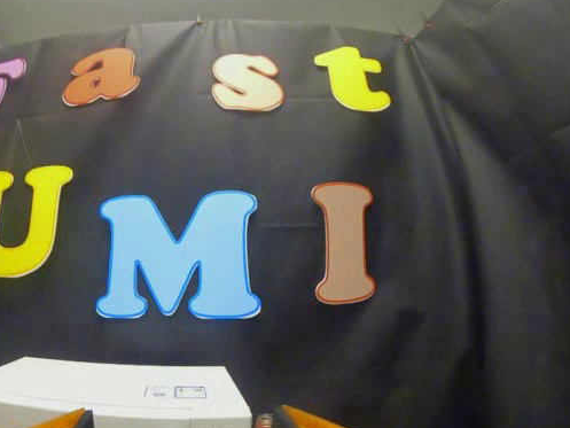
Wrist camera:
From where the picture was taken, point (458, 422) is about 26.3 inches away.
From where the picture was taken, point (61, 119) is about 33.0 inches away.
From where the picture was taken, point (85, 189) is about 30.6 inches away.
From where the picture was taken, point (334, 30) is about 43.4 inches away.
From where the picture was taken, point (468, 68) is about 34.0 inches away.
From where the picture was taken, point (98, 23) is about 78.7 inches away.
